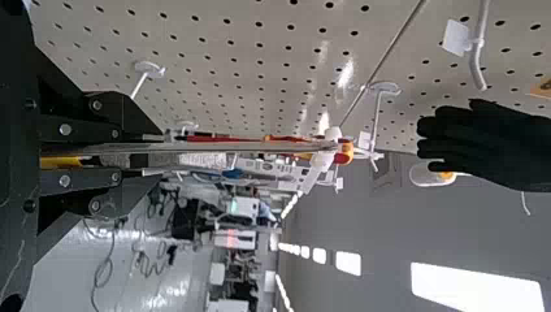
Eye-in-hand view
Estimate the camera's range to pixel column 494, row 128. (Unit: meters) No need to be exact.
0.29
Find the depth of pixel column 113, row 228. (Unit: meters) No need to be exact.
2.40
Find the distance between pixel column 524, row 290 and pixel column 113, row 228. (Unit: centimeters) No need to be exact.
283
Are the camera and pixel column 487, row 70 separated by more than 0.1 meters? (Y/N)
Y
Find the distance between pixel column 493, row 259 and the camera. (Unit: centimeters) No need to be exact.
172
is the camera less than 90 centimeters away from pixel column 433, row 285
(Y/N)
N
